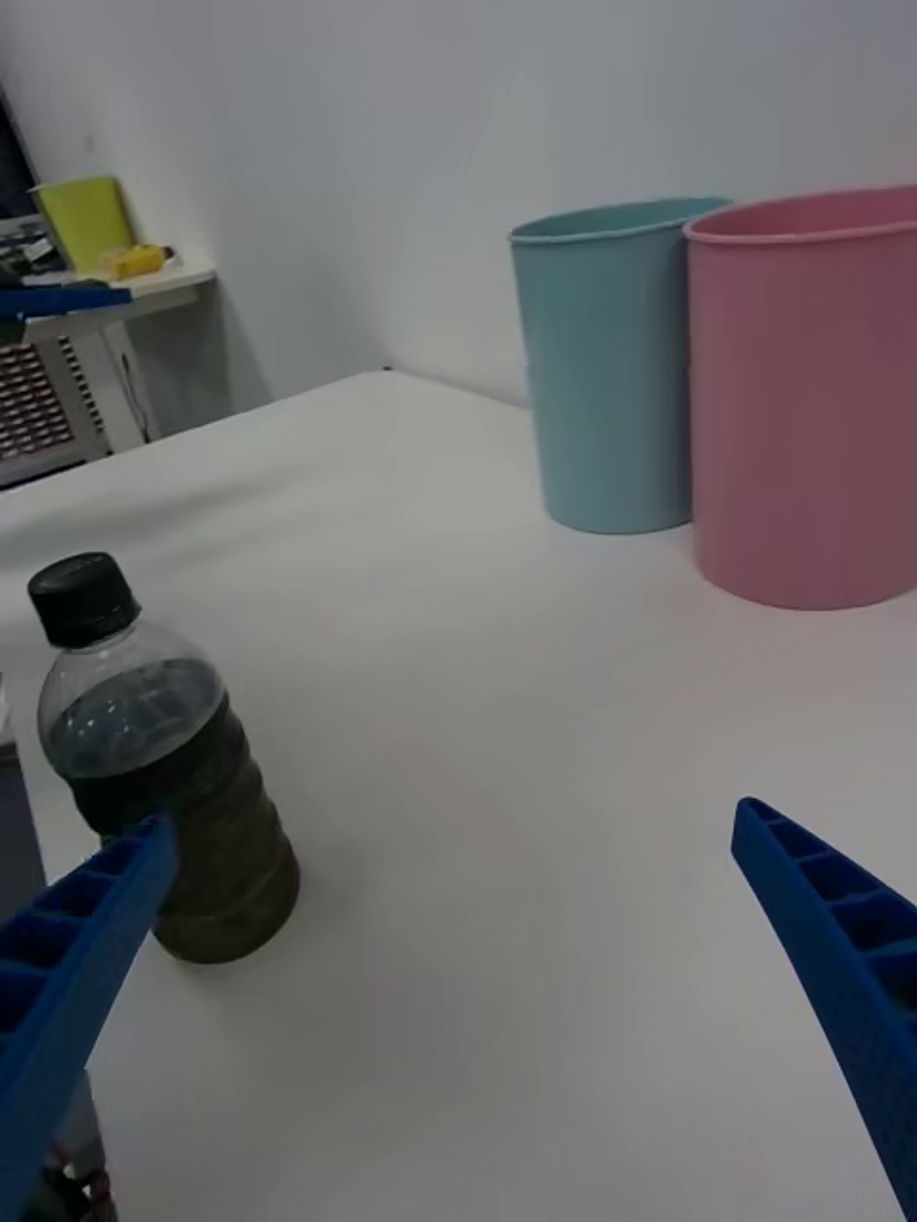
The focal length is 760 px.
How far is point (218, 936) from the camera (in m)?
0.31
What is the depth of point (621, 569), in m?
0.55
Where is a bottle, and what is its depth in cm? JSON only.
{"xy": [128, 718], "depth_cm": 26.0}
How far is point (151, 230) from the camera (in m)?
1.94
